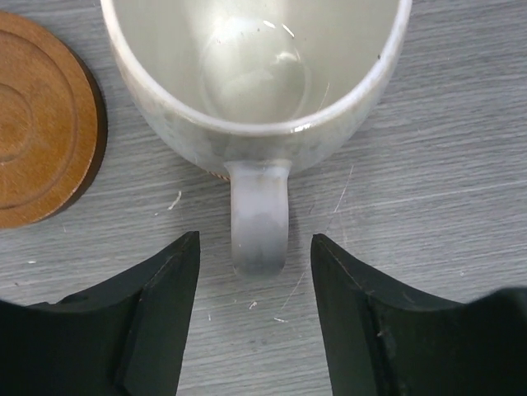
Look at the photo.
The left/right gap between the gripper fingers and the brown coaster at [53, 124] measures 103 millimeters left.
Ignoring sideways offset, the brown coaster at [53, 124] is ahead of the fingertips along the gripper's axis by 54 millimeters.
